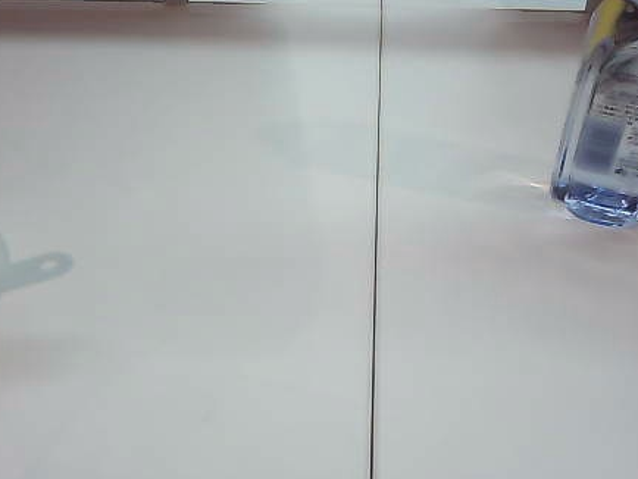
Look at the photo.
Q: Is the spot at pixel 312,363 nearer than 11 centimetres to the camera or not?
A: No
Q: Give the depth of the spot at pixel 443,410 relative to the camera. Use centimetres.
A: 25.4 centimetres
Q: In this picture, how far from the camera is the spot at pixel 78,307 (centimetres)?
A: 30.3 centimetres
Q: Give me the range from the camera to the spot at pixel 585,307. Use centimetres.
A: 30.3 centimetres
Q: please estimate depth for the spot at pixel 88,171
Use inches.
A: 15.9 inches
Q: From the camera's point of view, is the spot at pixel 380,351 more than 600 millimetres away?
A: No
